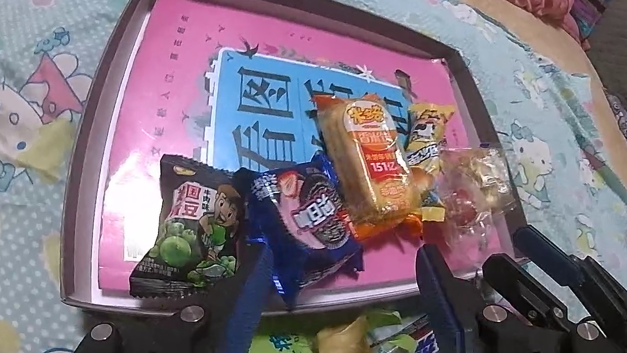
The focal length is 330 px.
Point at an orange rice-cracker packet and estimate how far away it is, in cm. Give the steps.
Position in the image: (372, 163)
Opposite edges: (346, 98), (391, 225)
Size in pixels = sqrt((391 - 346)**2 + (225 - 98)**2) = 135 px
True size ~ 8.3 cm
Depth = focal length * true size / size in pixels = 330 * 8.3 / 135 = 20.3 cm
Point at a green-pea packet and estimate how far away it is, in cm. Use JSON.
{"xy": [190, 227], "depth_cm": 12.2}
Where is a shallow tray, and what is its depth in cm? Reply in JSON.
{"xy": [89, 142], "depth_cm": 12.2}
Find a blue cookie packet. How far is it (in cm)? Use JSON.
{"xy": [309, 216], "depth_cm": 15.0}
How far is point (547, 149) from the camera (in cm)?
38.2
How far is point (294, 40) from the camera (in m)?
0.246
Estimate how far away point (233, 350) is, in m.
0.068
